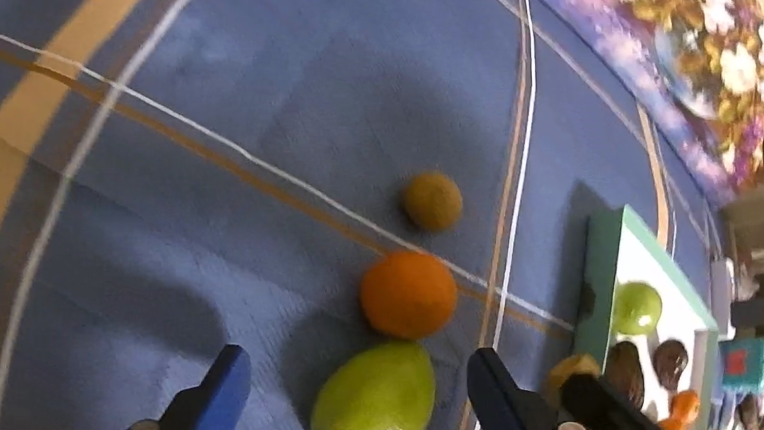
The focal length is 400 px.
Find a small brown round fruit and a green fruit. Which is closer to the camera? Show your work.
Small brown round fruit: pixel (431, 201), depth ≈ 15.9 cm
Green fruit: pixel (373, 407), depth ≈ 12.0 cm
Depths: 12.0 < 15.9
Closer to the camera: green fruit
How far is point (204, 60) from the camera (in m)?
0.143
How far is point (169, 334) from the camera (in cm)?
12.1
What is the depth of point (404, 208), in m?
0.172
